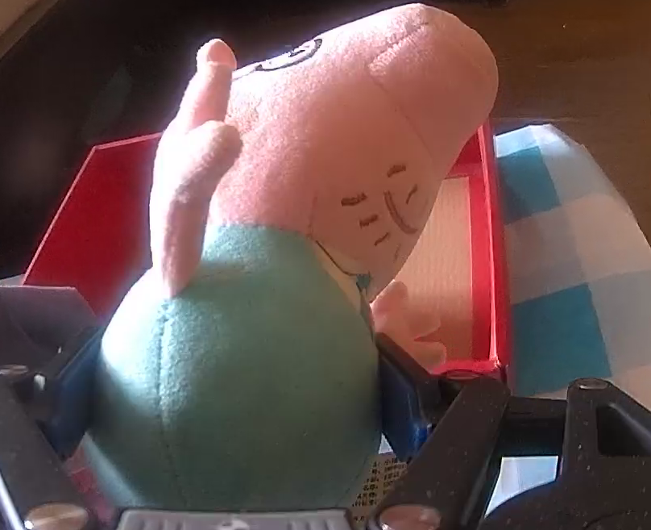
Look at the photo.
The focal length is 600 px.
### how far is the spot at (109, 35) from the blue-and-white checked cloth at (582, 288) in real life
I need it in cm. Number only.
76.2

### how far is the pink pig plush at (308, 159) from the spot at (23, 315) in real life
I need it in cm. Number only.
12.5

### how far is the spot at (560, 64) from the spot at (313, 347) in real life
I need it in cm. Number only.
82.1

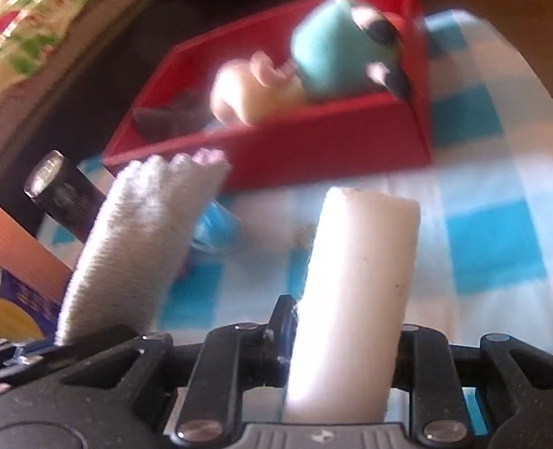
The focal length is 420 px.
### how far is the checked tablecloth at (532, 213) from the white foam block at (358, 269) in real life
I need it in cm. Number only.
19.6

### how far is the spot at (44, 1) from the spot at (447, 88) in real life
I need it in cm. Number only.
71.6

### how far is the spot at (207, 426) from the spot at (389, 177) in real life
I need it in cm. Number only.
24.2

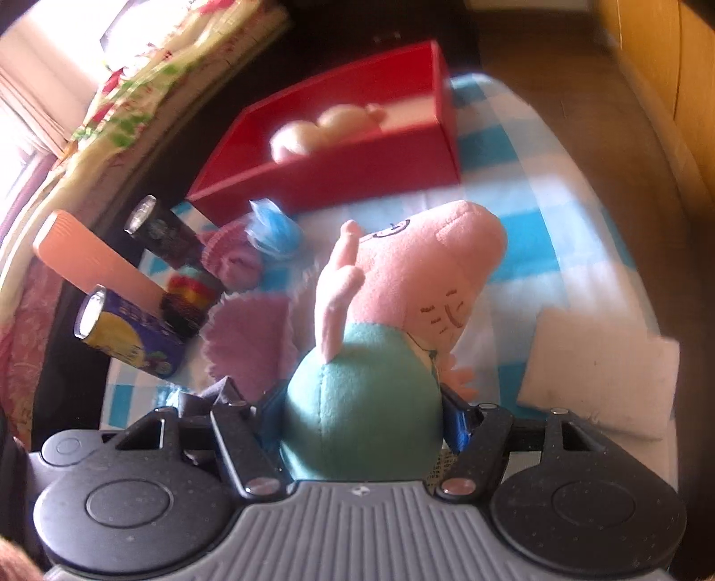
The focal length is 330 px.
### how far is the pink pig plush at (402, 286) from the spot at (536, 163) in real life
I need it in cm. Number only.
20.4

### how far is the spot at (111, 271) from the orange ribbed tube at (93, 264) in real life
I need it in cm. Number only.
2.3

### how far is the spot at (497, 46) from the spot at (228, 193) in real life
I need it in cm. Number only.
106.5

